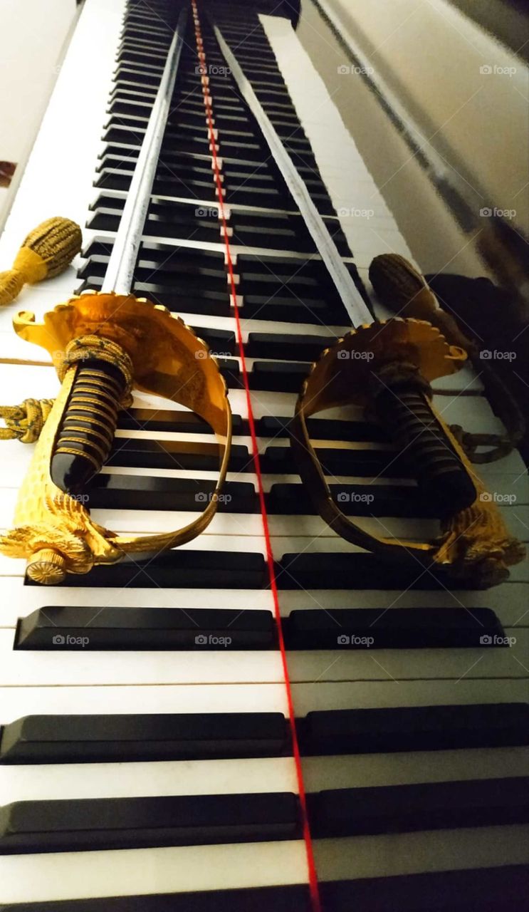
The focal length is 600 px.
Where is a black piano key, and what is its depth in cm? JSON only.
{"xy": [144, 629], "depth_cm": 24.0}
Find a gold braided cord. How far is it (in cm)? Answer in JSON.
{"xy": [100, 355], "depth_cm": 26.1}
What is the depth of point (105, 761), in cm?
21.5
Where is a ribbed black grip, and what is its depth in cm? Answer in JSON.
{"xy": [87, 425], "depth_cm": 24.4}
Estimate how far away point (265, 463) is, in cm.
29.4
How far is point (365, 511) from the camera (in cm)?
27.1
